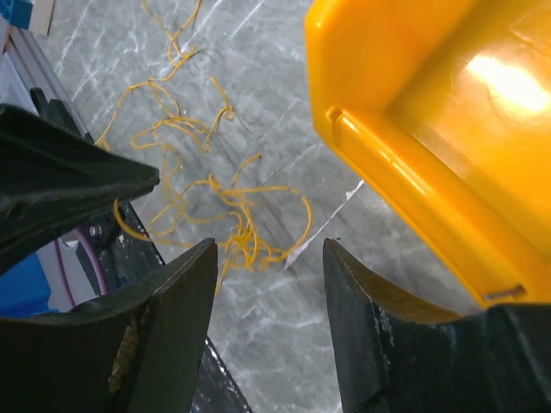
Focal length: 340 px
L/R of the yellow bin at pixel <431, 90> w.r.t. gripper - Right
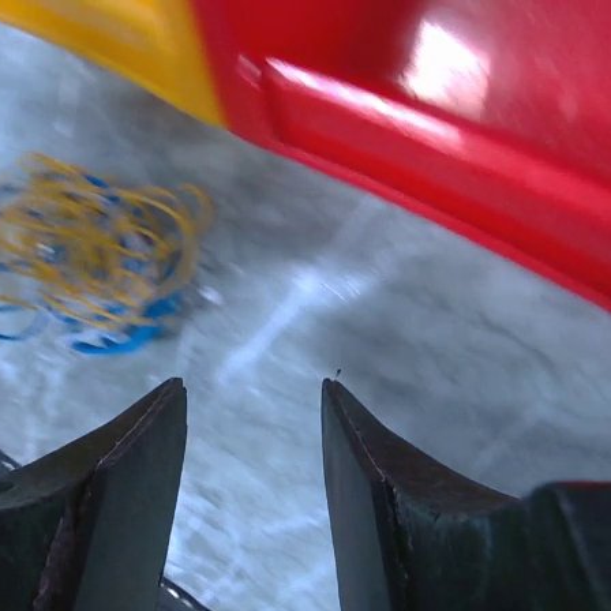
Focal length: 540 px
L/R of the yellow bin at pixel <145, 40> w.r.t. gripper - Left
